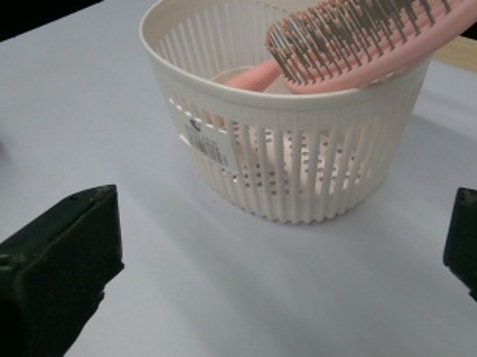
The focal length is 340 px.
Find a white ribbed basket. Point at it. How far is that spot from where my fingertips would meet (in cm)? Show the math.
Where the fingertips would meet: pixel (274, 190), depth ~ 11.2 cm
White ribbed basket: pixel (292, 152), depth ~ 15.9 cm
Ahead = object depth - fingertip depth = 15.9 - 11.2 = 4.7 cm
Right of the fingertips ~ 1.2 cm
Down from the fingertips ~ -1.5 cm
Straight-line distance = sqrt(ahead**2 + right**2 + down**2) = sqrt(4.7**2 + 1.2**2 + (-1.5)**2) = 5.1 cm
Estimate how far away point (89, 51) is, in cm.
39.1
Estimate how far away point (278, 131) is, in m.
0.147
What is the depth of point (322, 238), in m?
0.204
